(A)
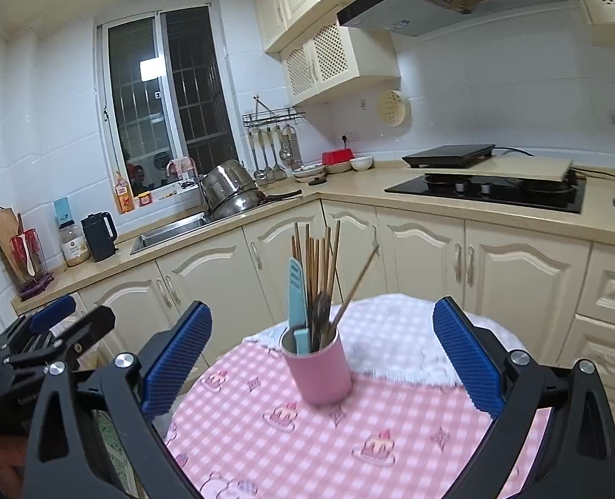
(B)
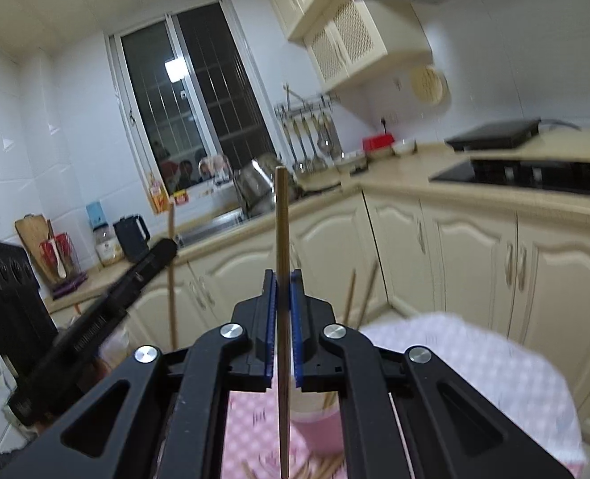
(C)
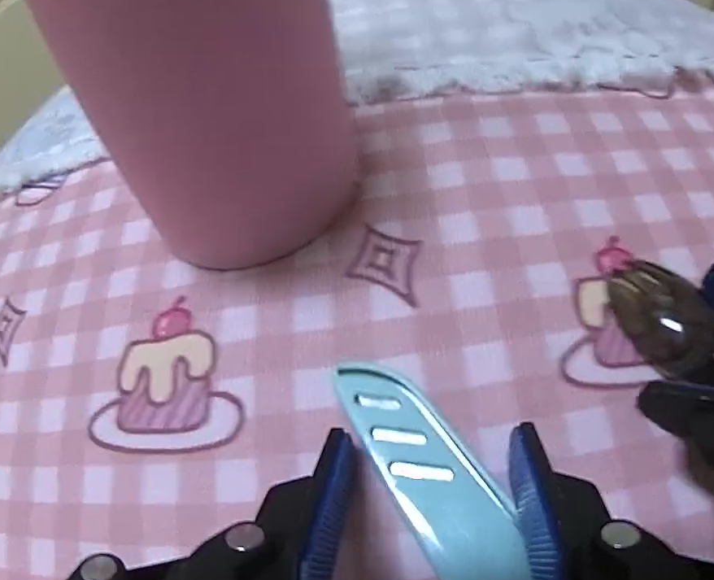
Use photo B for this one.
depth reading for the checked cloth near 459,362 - 32.1 centimeters
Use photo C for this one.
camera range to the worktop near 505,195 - 16.6 centimeters
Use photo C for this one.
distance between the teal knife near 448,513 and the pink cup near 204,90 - 11.6 centimeters
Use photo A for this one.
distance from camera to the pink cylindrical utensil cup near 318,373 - 33.5 centimeters
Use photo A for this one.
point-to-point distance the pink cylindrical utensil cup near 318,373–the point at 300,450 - 11.5 centimeters
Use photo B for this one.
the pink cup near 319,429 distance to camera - 24.1 centimeters
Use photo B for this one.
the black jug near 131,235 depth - 123.8 centimeters
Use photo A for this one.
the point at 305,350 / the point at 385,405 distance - 13.9 centimeters
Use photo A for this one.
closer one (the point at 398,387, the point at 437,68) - The point at 398,387
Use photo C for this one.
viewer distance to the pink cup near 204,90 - 11.0 centimeters
